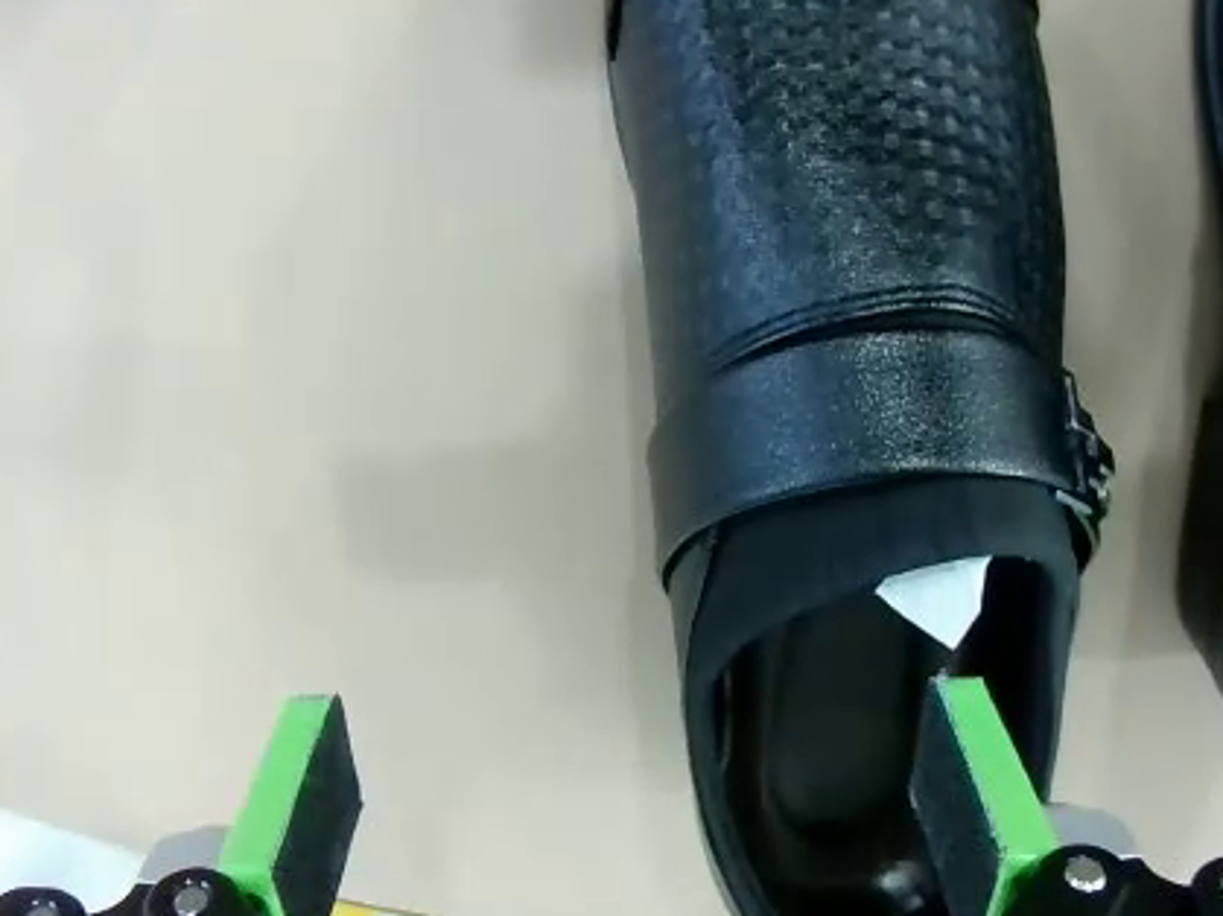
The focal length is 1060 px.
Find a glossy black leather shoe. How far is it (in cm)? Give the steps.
Location: (827, 68)
Edges: (659, 377), (1056, 337)
Size in the image = √((1056 − 659)² + (377 − 337)²) = 399 px
Real size ≈ 6.6 cm
Depth = focal length × real size ÷ size in the image = 1060 × 6.6 ÷ 399 = 17.5 cm
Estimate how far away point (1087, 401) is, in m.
0.233
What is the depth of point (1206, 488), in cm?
22.7
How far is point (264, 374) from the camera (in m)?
0.239
